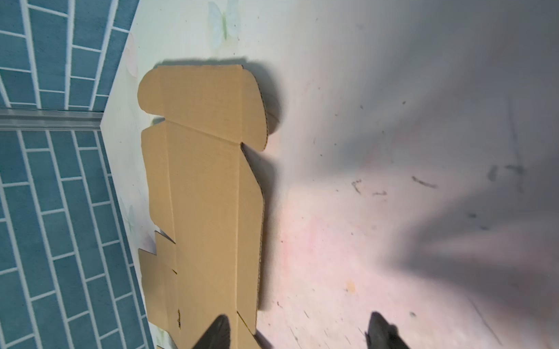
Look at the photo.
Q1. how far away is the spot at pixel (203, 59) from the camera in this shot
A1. 0.210 metres

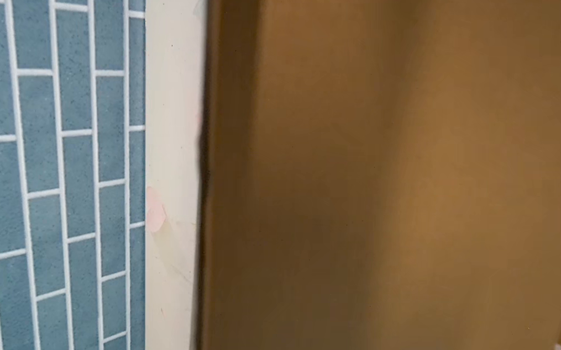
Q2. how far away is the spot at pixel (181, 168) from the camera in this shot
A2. 0.374 metres

